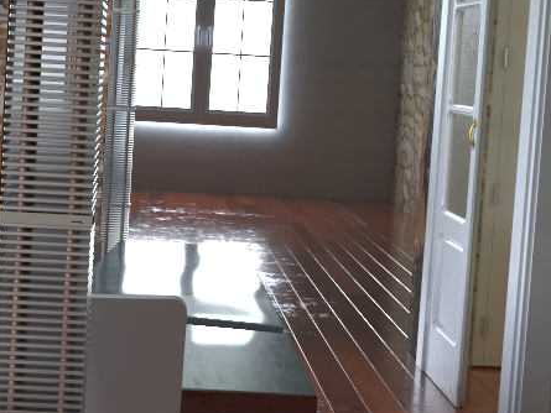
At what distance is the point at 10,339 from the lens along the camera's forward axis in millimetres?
1346

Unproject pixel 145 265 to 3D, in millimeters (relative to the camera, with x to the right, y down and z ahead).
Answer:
(-401, 181, 3377)

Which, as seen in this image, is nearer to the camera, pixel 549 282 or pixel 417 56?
pixel 549 282

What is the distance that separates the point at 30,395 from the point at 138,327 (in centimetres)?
40

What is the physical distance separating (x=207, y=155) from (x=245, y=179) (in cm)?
47

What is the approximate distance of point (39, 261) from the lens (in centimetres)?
133

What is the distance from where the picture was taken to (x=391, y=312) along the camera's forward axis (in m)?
6.10

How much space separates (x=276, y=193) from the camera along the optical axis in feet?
36.8

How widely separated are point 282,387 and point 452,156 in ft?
8.66

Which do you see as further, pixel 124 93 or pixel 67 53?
pixel 124 93

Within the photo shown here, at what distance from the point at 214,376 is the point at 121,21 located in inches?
95.1

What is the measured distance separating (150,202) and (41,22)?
28.4ft

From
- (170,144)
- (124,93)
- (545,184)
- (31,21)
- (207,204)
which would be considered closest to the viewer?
(31,21)

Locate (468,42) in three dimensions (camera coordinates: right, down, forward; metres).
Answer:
(0.79, -0.67, 4.50)

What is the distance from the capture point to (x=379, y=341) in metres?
5.41

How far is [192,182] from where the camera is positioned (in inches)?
437

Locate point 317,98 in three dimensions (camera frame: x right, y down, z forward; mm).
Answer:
(423, -1100, 11118)

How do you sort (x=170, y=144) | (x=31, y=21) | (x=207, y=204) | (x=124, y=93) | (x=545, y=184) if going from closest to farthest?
1. (x=31, y=21)
2. (x=545, y=184)
3. (x=124, y=93)
4. (x=207, y=204)
5. (x=170, y=144)

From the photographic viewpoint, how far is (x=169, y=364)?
5.82ft

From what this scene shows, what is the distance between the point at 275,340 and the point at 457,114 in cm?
230

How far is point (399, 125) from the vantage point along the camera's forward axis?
1110cm

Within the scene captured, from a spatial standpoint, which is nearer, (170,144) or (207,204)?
(207,204)

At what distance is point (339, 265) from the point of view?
7443 mm
